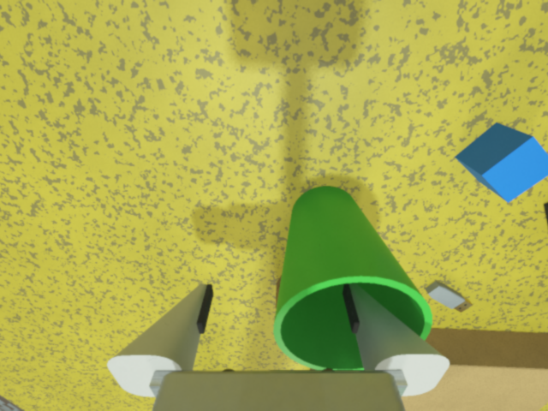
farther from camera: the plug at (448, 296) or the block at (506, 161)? The plug
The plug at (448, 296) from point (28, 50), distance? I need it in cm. Roughly 32.0 cm
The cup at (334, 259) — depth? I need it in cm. Roughly 10.7 cm
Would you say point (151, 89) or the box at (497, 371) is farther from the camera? The box at (497, 371)
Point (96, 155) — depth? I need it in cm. Roughly 17.1 cm
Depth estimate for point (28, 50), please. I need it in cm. Roughly 14.1 cm
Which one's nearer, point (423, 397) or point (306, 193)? Point (306, 193)
